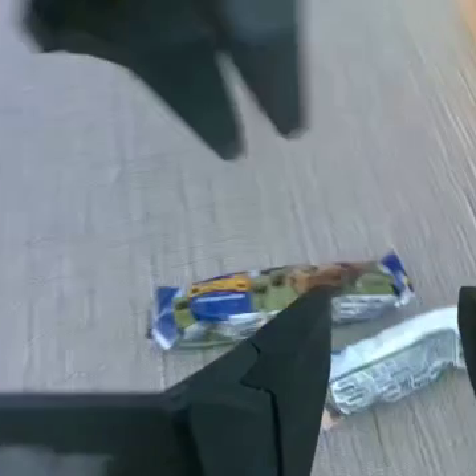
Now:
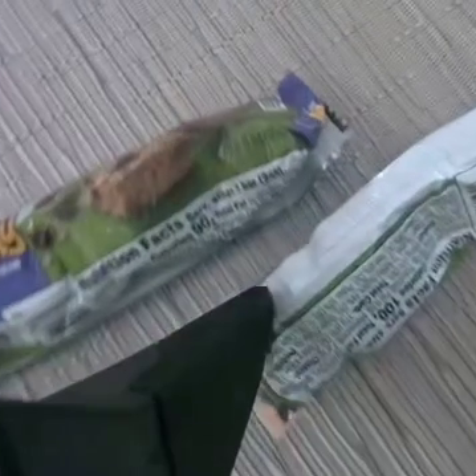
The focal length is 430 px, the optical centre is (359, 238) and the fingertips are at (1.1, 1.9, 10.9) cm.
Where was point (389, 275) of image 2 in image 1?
[411, 365]
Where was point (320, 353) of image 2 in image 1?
[365, 391]
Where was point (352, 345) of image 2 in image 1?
[382, 393]
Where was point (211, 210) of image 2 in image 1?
[339, 305]
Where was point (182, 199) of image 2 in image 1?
[330, 296]
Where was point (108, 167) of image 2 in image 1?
[302, 268]
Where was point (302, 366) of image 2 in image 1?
[353, 397]
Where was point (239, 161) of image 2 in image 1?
[362, 289]
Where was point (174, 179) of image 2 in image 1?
[332, 286]
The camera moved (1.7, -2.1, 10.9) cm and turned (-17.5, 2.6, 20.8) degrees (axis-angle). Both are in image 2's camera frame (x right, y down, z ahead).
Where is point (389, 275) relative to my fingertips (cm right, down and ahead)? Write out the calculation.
Same point in image 1: (411, 365)
Lens distortion: small
With the camera's turn undone = (411, 365) rotated by (17.5, -2.6, -20.8) degrees = (407, 211)
Disparity in y = 211 - 275 = -64 px
Pixels from centre = 211 - 238 = -27 px
Depth = (focal length · move down - pixels from centre · move ahead) / disparity = (430 · (-2.1) - (-27) · 10.9) / (-64) = (-903 - (-294.3)) / (-64) = -608.7 / (-64) = 9.5 cm
Right of the camera = (x - centre x) · depth / focal length = (389 - 359) · 9.5 / 430 = 0.7 cm
Down from the camera = (y - centre y) · depth / focal length = (275 - 238) · 9.5 / 430 = 0.8 cm
From the fingertips = (right, down, depth) - fingertips = (0.7, 0.8, 9.5) - (1.1, 1.9, 10.9) = (-0.4, -1.1, -1.4) cm
Is that point where the fingertips would close? maybe
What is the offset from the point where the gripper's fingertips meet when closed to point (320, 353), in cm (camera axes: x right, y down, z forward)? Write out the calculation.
Same point in image 1: (365, 391)
Lens distortion: small
With the camera's turn undone = (365, 391) rotated by (17.5, -2.6, -20.8) degrees = (374, 248)
Disparity in y = 248 - 353 = -105 px
Pixels from centre = 248 - 238 = 10 px
Depth = (focal length · move down - pixels from centre · move ahead) / disparity = (430 · (-2.1) - 10 · 10.9) / (-105) = (-903 - 109) / (-105) = -1012 / (-105) = 9.6 cm
Right of the camera = (x - centre x) · depth / focal length = (320 - 359) · 9.6 / 430 = -0.9 cm
Down from the camera = (y - centre y) · depth / focal length = (353 - 238) · 9.6 / 430 = 2.6 cm
From the fingertips = (right, down, depth) - fingertips = (-0.9, 2.6, 9.6) - (1.1, 1.9, 10.9) = (-2.0, 0.7, -1.3) cm
Is that point where the fingertips would close? yes
